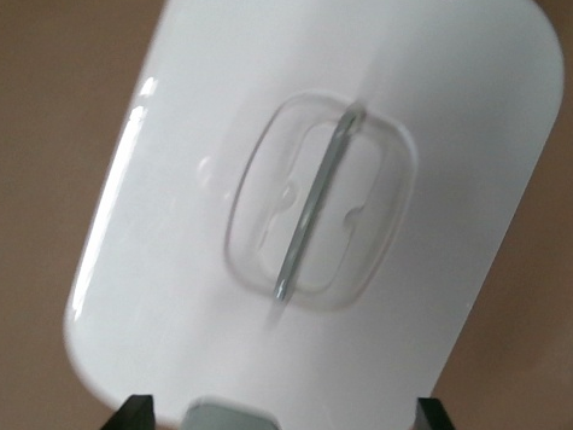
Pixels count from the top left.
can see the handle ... YES
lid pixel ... (x=432, y=85)
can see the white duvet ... NO
